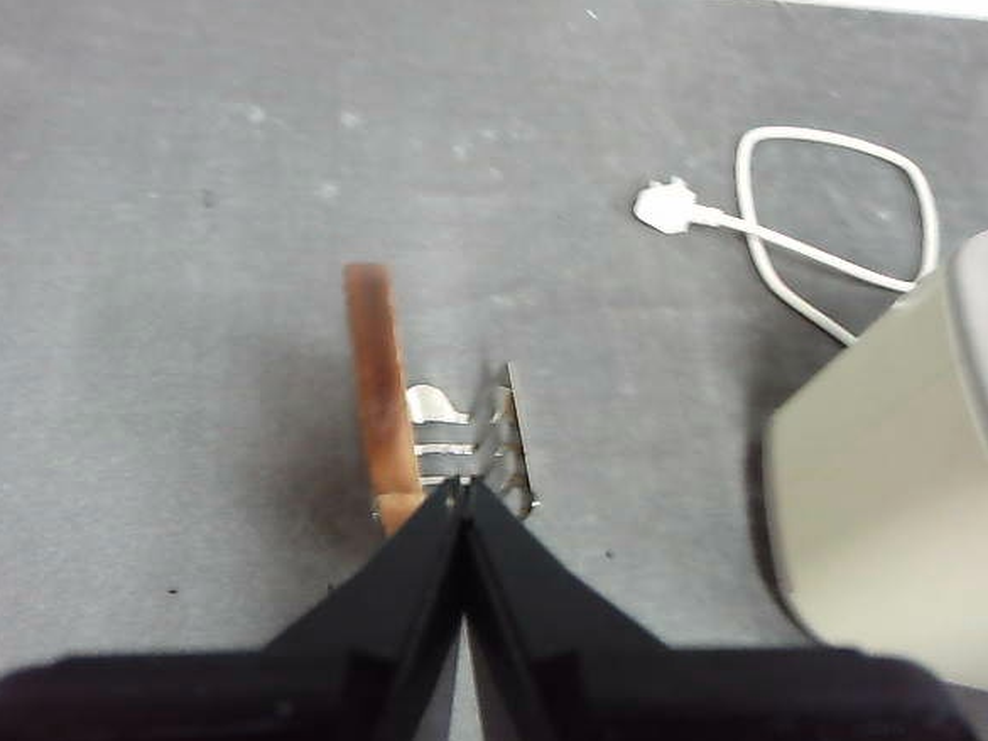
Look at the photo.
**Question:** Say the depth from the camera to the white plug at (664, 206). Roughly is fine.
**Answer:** roughly 0.54 metres

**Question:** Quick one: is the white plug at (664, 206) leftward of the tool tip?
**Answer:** no

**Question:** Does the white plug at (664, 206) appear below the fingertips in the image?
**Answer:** no

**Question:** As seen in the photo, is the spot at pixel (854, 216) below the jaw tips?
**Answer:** no

